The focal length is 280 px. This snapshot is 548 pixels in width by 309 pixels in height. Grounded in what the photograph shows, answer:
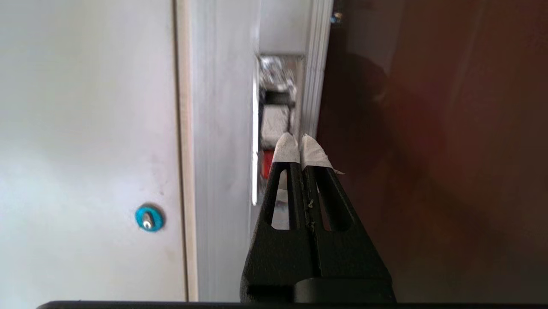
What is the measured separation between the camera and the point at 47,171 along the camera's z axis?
0.296m

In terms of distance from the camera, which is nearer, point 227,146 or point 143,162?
point 227,146

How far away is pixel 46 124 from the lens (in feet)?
0.908

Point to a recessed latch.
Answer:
(276, 125)

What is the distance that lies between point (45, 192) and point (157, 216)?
0.135m

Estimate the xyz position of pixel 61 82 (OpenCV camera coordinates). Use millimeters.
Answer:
(-202, -70, 259)

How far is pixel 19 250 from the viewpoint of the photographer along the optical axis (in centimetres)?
33.7

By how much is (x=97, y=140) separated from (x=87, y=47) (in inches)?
3.46

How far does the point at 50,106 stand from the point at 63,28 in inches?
3.04

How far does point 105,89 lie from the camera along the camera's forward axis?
10.04 inches

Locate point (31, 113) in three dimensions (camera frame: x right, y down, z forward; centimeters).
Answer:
(-24.5, -4.2, 27.5)

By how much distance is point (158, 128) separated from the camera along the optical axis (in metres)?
0.261

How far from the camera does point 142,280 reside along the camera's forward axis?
1.092 ft

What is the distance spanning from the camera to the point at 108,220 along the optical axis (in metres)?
0.308

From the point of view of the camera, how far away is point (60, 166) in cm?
29.2

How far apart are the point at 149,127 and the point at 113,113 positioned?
3.7 cm

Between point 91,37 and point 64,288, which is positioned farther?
point 64,288

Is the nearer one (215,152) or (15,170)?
(215,152)
